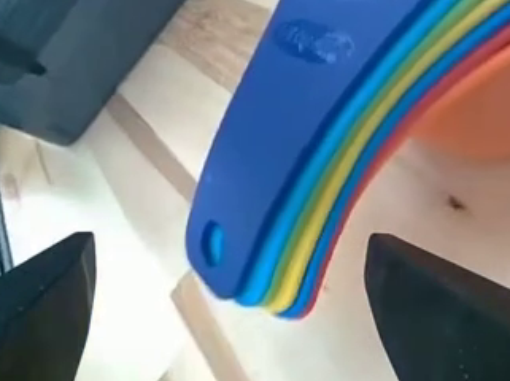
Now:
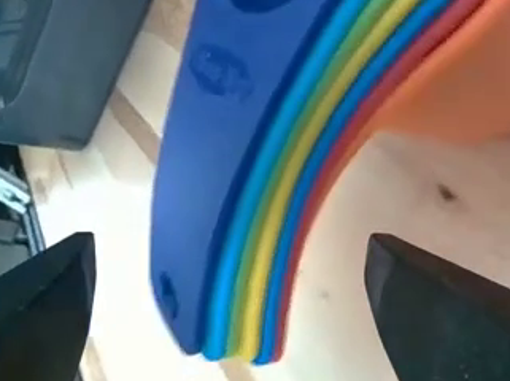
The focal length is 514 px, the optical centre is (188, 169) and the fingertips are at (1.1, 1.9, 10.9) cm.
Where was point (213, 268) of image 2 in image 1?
[273, 216]
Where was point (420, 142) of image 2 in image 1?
[433, 157]
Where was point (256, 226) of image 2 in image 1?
[318, 188]
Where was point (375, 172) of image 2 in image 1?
[387, 178]
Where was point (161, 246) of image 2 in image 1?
[213, 200]
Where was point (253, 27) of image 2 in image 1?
[349, 7]
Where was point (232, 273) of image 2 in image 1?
[288, 228]
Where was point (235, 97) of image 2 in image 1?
[326, 63]
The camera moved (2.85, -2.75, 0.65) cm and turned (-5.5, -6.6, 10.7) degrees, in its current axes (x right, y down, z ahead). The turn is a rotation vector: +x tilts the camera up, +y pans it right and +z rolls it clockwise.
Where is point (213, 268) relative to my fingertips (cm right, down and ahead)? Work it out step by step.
Match in image 1: (273, 216)
Lens distortion: small
Without the rotation = (273, 216) rotated by (5.5, 6.6, -10.7) degrees = (338, 145)
Shift in x = 338 - 213 = 125 px
Pixels from centre = 338 - 188 = 150 px
Depth = (focal length * move right - pixels from centre * move ahead) / shift = (514 * 2.85 - 150 * 0.65) / 125 = (1464.9 - 97.5) / 125 = 1367.4 / 125 = 10.9 cm
Right of the camera = (x - centre x) * depth / focal length = (213 - 188) * 10.9 / 514 = 0.5 cm
Down from the camera = (y - centre y) * depth / focal length = (268 - 169) * 10.9 / 514 = 2.1 cm
Offset = (right, down, depth) - fingertips = (0.5, 2.1, 10.9) - (1.1, 1.9, 10.9) = (-0.6, 0.2, 0.0) cm
Between the fingers? yes
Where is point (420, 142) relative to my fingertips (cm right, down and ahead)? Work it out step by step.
Match in image 1: (433, 157)
Lens distortion: small
Without the rotation = (433, 157) rotated by (5.5, 6.6, -10.7) degrees = (501, 50)
Shift in y = 50 - 142 = -92 px
Pixels from centre = 50 - 169 = -119 px
Depth = (focal length * move down - pixels from centre * move ahead) / shift = (514 * (-2.75) - (-119) * 0.65) / (-92) = (-1413.5 - (-77.35)) / (-92) = -1336.15 / (-92) = 14.5 cm
Right of the camera = (x - centre x) * depth / focal length = (420 - 188) * 14.5 / 514 = 6.5 cm
Down from the camera = (y - centre y) * depth / focal length = (142 - 169) * 14.5 / 514 = -0.8 cm
Offset = (right, down, depth) - fingertips = (6.5, -0.8, 14.5) - (1.1, 1.9, 10.9) = (5.4, -2.7, 3.6) cm
Between the fingers? no
